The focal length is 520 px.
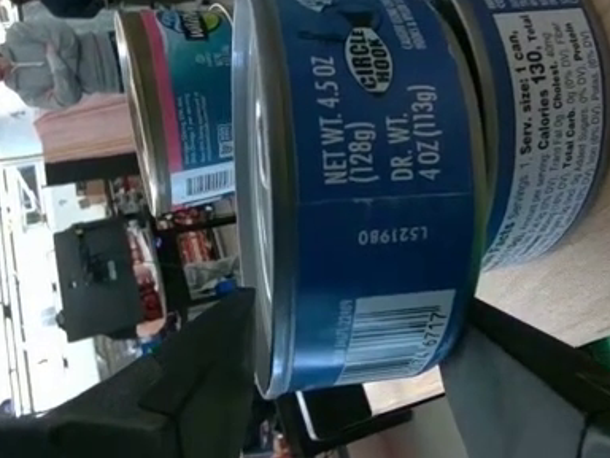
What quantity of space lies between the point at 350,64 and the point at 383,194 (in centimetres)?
2.1

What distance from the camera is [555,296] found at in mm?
132

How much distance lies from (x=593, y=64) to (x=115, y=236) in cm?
309.8

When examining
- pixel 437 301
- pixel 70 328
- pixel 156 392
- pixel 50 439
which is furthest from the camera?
pixel 70 328

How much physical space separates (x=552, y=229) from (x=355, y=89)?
62 millimetres

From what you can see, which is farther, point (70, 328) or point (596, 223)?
point (70, 328)

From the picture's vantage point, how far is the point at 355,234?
78mm

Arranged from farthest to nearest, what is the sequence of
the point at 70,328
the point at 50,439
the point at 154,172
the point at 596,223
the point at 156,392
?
the point at 70,328
the point at 154,172
the point at 596,223
the point at 156,392
the point at 50,439

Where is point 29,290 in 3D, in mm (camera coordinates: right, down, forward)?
(-2258, 501, 4182)

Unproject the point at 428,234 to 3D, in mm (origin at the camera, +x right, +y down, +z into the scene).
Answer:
(19, 1, 80)

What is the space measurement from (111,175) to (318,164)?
193.88 inches

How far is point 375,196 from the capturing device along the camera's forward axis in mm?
77

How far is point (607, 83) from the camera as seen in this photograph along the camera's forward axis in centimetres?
10.1

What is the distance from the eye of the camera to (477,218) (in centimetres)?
8.2

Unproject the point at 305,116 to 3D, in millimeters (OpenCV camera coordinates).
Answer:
(0, -17, 76)

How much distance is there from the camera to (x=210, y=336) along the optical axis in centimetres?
8.0

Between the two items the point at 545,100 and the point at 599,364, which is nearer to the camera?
the point at 599,364

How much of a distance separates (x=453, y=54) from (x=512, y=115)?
0.02 metres

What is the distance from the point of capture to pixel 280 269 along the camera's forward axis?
0.08 meters

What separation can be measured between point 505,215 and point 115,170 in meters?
5.00

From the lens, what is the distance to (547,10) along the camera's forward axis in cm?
9.8

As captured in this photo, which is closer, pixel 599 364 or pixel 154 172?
pixel 599 364

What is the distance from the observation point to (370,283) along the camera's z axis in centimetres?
8.1
